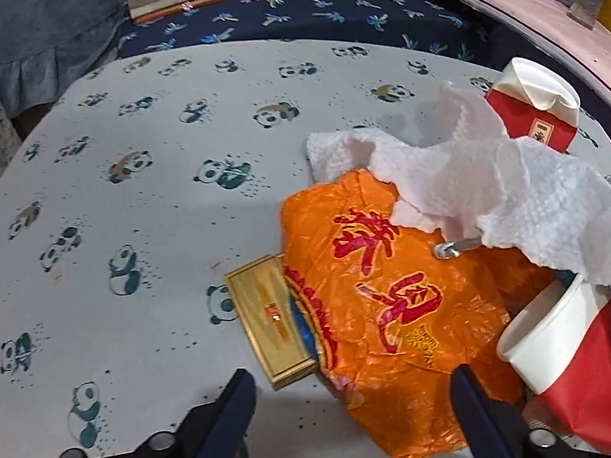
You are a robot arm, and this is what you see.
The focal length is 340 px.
(1) To sit in the horizontal centre of the image, should the white paper towel at (518,193) move right or left?
Solution: left
(2) The orange plastic bag at (394,316) doesn't move. Which way, right or left, does the gold box at (258,288) need to travel in the image to reach it?
Solution: right
(3) Looking at the frame, which way is the white paper towel at (518,193) from the orange plastic bag at (394,316), up or down?
Solution: up
(4) is the gold box at (258,288) too wide for a gripper opening of 1.1 cm?
Solution: yes
(5) I need the image direction: is the white paper towel at (518,193) up or down from the gold box at (258,288) in this shot?
Solution: up
